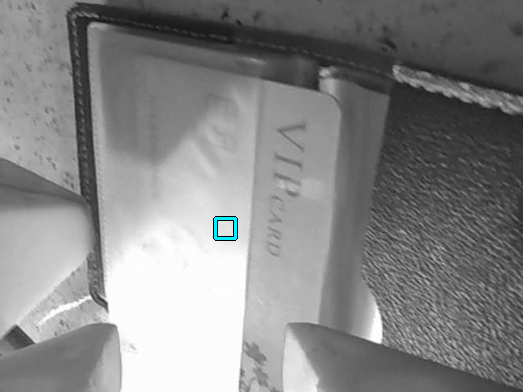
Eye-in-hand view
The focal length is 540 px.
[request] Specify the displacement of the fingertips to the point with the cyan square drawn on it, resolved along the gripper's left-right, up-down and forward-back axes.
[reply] right: 0.01 meters; up: 0.00 meters; forward: 0.03 meters
